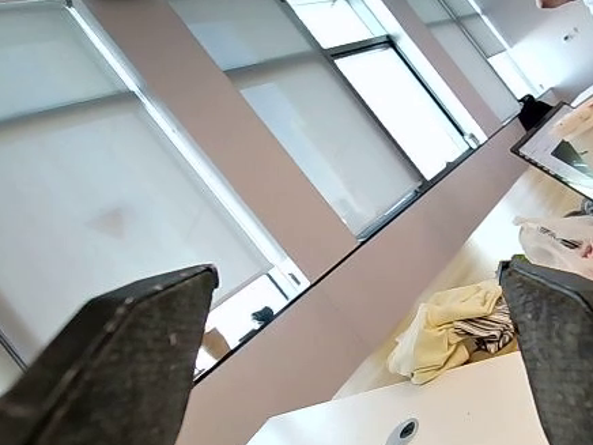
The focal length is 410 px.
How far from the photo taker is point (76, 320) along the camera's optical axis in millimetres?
73

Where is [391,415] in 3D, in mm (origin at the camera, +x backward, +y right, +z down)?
(-611, 147, 303)

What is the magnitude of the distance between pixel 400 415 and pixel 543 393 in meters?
0.586

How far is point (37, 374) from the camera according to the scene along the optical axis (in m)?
0.065

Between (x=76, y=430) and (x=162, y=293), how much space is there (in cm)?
2.6

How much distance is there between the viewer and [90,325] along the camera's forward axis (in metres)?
0.071

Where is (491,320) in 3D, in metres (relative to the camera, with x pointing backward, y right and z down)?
(-0.598, 0.302, 0.151)

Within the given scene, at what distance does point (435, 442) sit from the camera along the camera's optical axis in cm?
46.0

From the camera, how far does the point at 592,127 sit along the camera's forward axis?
500 mm

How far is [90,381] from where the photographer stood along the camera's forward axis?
66 mm

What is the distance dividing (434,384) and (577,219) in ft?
1.037

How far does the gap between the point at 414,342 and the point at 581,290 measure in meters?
0.617

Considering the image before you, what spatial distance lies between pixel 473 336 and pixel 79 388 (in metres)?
0.637

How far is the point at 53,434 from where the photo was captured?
0.060m

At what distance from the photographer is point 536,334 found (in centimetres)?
7.6

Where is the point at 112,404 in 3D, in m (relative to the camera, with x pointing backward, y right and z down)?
(-0.069, -0.029, 0.030)

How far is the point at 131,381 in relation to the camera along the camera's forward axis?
7.2 centimetres

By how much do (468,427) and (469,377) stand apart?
4.09 inches
